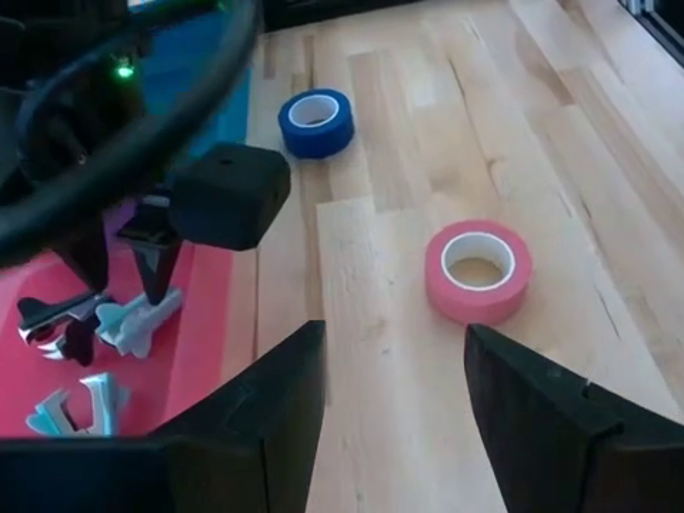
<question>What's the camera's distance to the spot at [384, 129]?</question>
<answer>The depth is 389 millimetres.</answer>
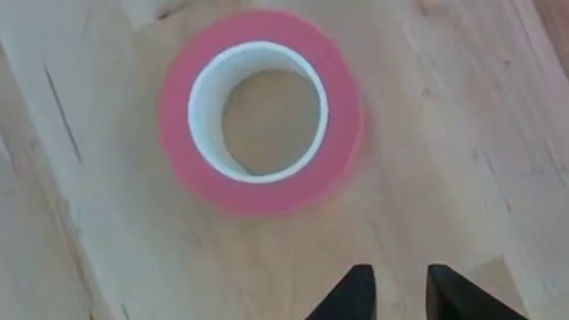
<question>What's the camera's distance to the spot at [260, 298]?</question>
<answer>The depth is 175 millimetres.</answer>
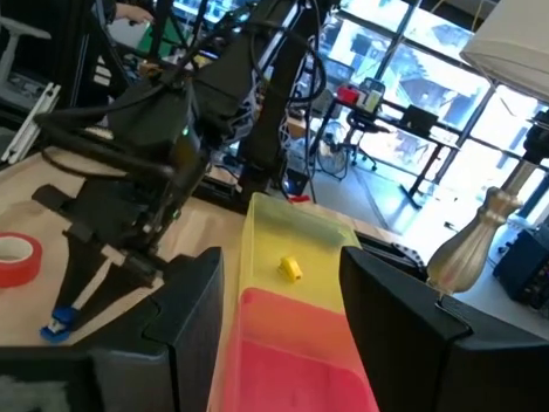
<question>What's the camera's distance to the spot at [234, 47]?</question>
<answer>The depth is 383 millimetres.</answer>
